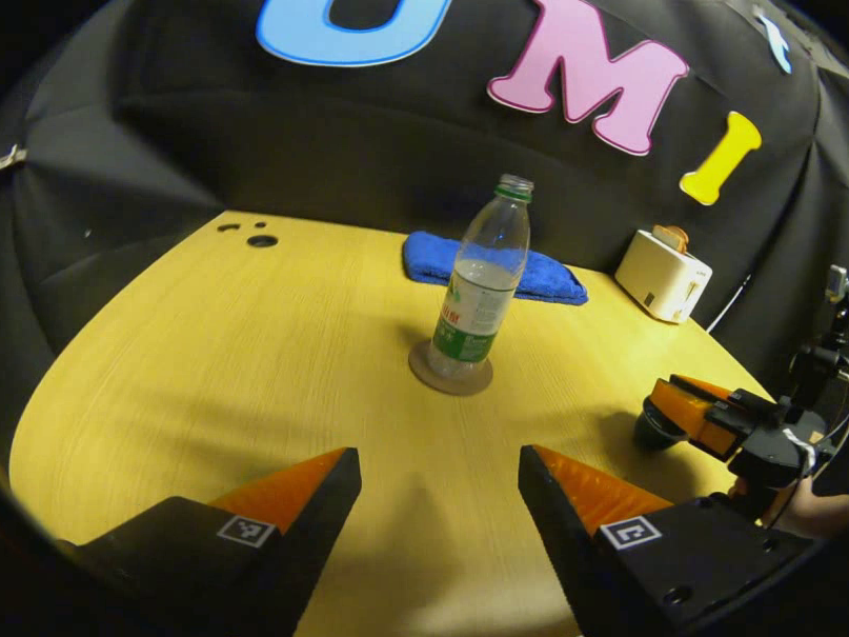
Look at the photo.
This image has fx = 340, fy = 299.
Measured across, the bottle comes to 6 cm.
The blue towel is at a depth of 58 cm.
Seen from the camera, the round coaster lies at a depth of 37 cm.
